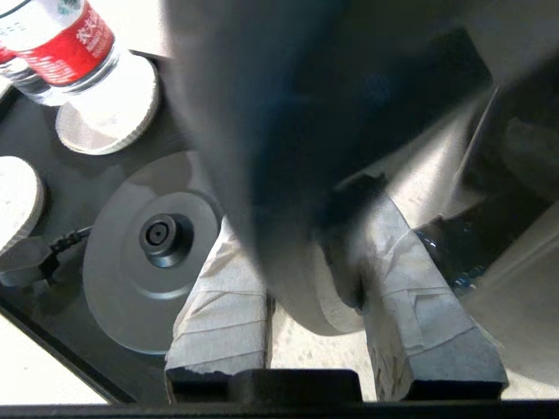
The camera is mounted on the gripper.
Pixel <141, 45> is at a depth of 37 centimeters.
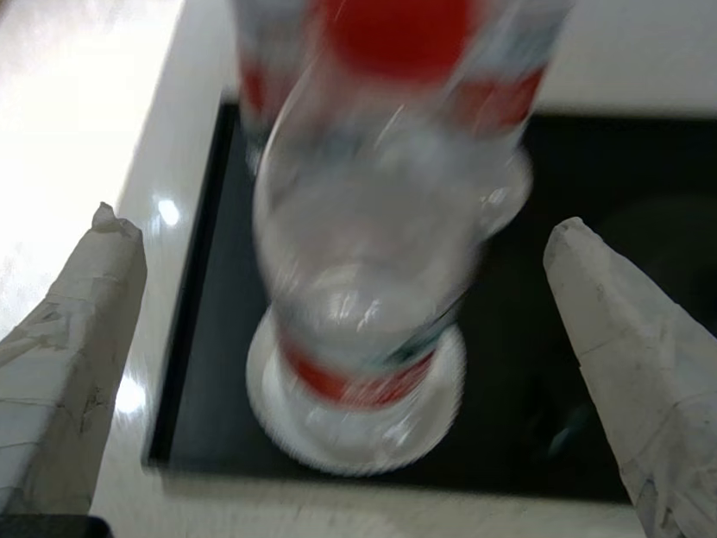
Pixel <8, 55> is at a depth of 165 centimeters.
